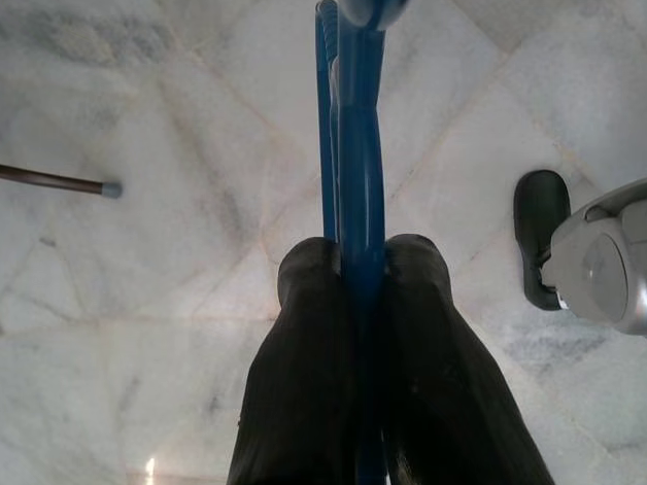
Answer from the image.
### Which one's nearer, the point at (7,217) or the point at (327,246)? Tell me briefly.
That's the point at (327,246).

### Which of these two is further from the camera: the point at (413,40), the point at (200,289)? Tell me briefly.
The point at (200,289) is farther.

### Camera distance of the point at (252,242)? Tell me briefly.
Approximately 0.655 m.

### For the point at (106,361) and the point at (613,372), which is farther from the camera? Tell me briefly.
Looks like the point at (106,361).

### What is the distance between the point at (613,372) and the point at (252,242), measured point to point? Tell me briefly.
Approximately 0.564 m.

### Any idea how far the point at (7,217) is from the point at (200,289)? Tell me briefly.
About 0.407 m.

